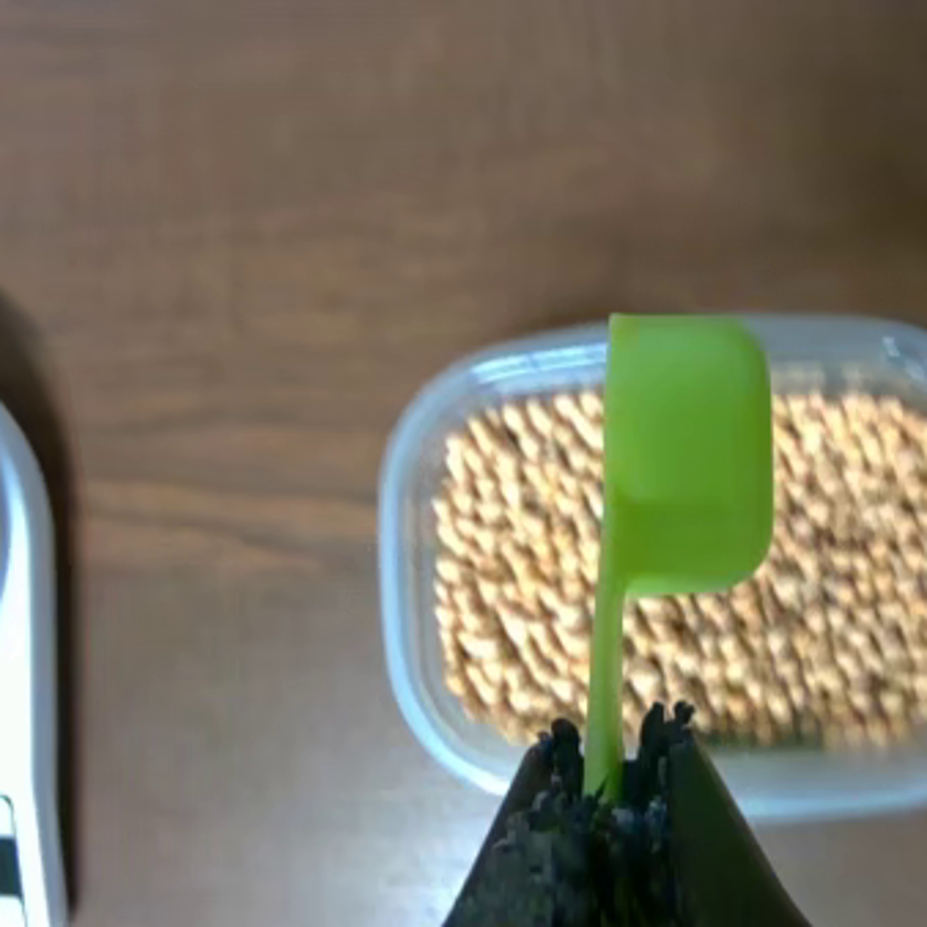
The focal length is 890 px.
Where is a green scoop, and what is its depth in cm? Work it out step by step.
Location: (684, 451)
Edge pixels: (603, 555), (759, 565)
Apparent span = sqrt((759 - 603)**2 + (565 - 555)**2) = 156 px
Actual span ~ 2.0 cm
Depth = focal length * actual span / apparent span = 890 * 2.0 / 156 = 11.4 cm
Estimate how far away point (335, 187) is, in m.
0.313
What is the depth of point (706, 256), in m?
0.289
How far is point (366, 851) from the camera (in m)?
0.305
